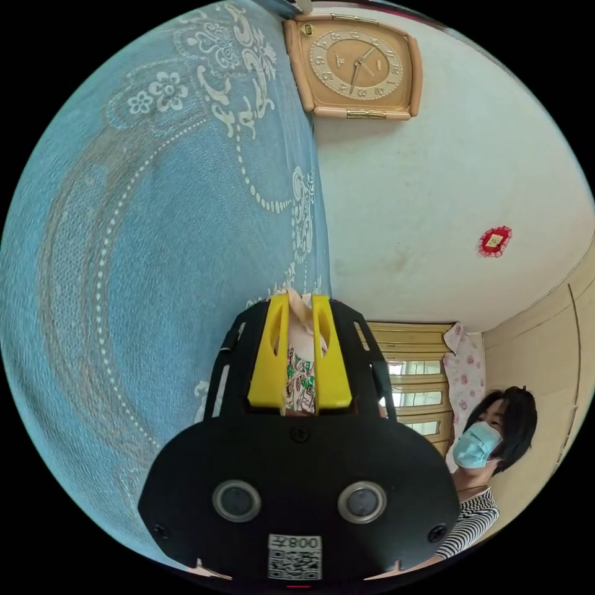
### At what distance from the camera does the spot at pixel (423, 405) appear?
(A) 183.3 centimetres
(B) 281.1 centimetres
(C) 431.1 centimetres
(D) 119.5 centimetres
(A) 183.3 centimetres

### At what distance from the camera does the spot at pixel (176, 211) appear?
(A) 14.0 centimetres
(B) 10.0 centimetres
(B) 10.0 centimetres

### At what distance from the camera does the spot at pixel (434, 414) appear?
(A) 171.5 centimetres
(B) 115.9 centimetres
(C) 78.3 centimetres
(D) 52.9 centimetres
(A) 171.5 centimetres

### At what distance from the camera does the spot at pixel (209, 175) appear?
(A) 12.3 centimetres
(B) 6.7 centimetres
(A) 12.3 centimetres

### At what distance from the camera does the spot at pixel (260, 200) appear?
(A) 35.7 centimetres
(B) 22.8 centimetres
(B) 22.8 centimetres

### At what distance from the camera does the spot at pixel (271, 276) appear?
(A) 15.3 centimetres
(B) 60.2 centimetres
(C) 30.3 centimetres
(C) 30.3 centimetres

